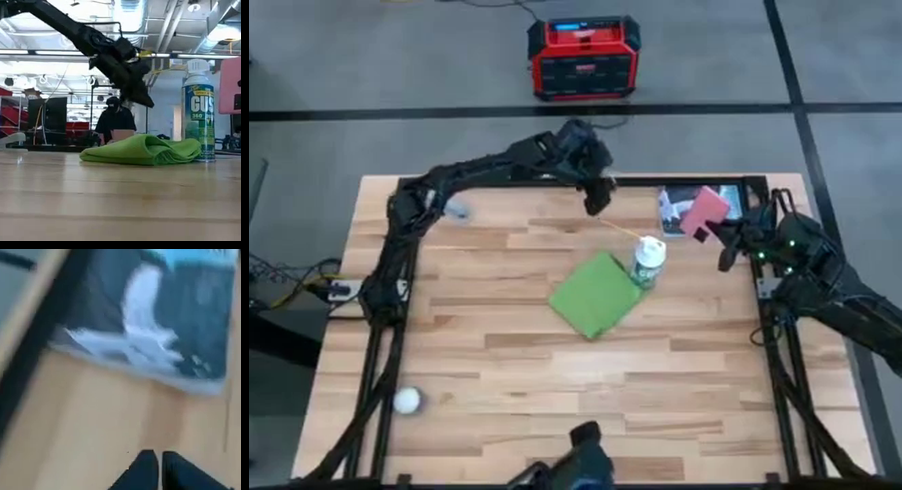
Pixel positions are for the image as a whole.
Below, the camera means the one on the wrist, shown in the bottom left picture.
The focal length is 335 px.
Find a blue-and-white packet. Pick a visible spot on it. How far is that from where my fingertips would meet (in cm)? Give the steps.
Where the fingertips would meet: pixel (162, 469), depth ≈ 11.0 cm
Blue-and-white packet: pixel (153, 306), depth ≈ 33.0 cm
Ahead = object depth - fingertip depth = 33.0 - 11.0 = 22.0 cm
Right of the fingertips ≈ 1.2 cm
Down from the fingertips ≈ -12.2 cm
Distance = sqrt(ahead^2 + right^2 + down^2) = sqrt(22.0^2 + 1.2^2 + (-12.2)^2) = 25.2 cm
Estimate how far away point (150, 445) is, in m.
0.267
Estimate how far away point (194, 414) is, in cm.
28.6
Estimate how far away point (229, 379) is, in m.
0.311
